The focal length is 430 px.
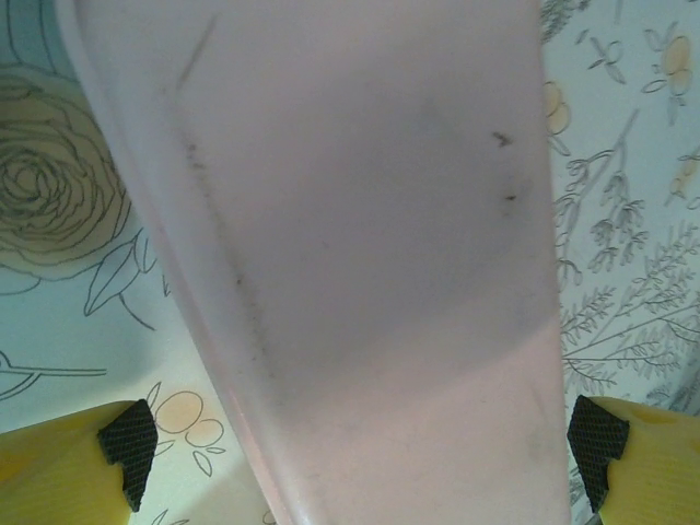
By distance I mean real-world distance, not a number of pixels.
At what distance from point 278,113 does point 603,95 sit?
0.387 ft

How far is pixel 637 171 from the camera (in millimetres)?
154

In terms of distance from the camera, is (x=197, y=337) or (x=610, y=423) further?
(x=197, y=337)

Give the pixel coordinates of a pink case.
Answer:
(360, 241)

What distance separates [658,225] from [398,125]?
142 mm

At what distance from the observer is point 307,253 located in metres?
0.082

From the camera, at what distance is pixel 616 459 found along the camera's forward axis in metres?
0.078

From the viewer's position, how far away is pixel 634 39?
5.37 inches

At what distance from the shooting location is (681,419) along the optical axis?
0.076 metres

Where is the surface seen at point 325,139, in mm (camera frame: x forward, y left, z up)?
(77, 5, 22)

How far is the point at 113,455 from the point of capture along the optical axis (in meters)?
0.080

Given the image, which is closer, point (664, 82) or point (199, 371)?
point (199, 371)

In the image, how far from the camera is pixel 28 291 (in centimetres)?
9.2

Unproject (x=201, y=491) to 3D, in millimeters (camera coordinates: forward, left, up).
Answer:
(121, 44, -66)

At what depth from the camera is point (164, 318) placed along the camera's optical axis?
104mm

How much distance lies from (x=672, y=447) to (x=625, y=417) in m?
0.010

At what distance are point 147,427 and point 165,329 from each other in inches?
0.92

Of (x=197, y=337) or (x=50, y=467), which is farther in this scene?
(x=197, y=337)
